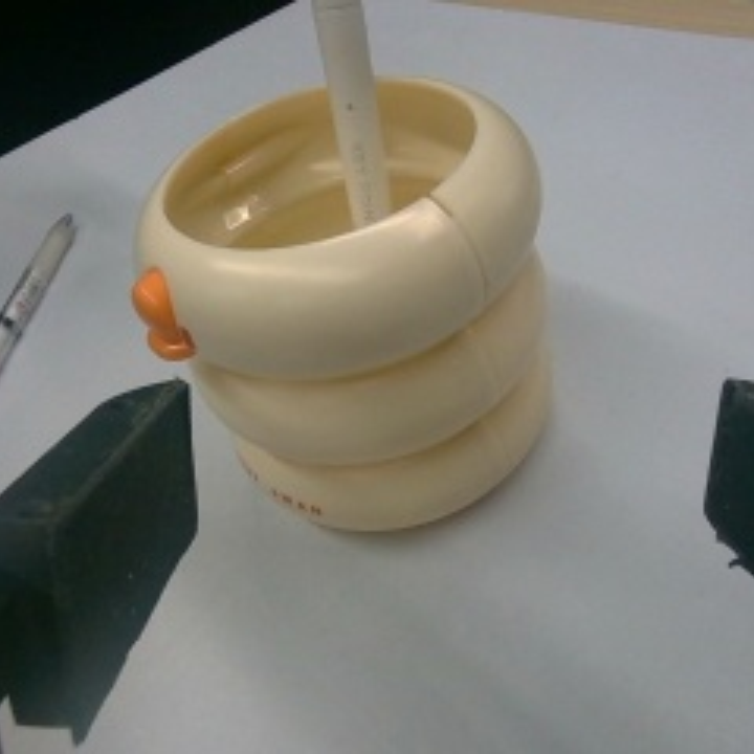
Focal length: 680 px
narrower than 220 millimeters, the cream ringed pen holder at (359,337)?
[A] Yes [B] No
A
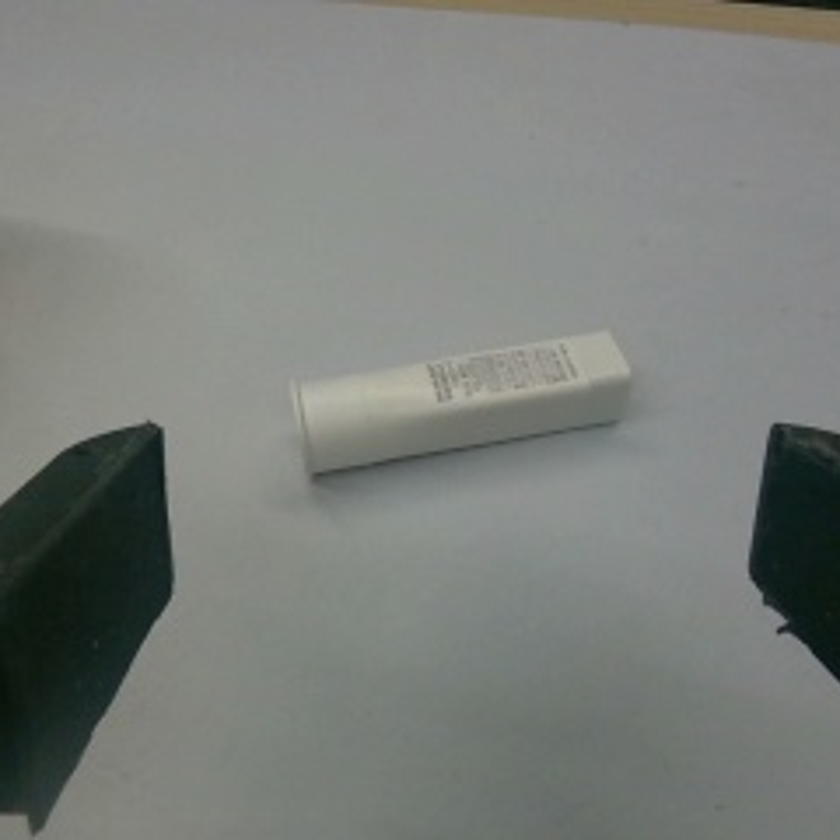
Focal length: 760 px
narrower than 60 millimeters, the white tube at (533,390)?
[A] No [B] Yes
B
